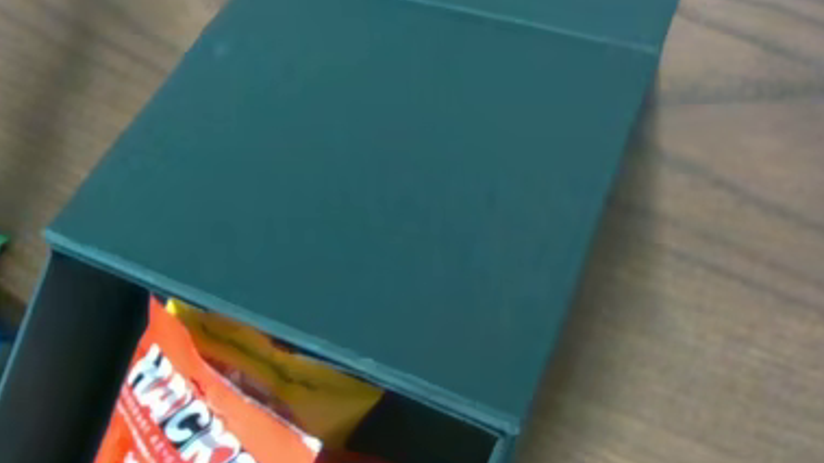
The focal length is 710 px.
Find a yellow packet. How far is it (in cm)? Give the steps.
Location: (316, 396)
Edges: (193, 341), (360, 421)
Span in pixels = sqrt((360 - 193)^2 + (421 - 341)^2) = 185 px
Real span ≈ 7.8 cm
Distance from the camera = focal length * real span / span in pixels = 710 * 7.8 / 185 = 29.9 cm
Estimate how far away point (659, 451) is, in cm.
28.3
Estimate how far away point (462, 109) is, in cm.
29.5
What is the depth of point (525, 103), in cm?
29.3
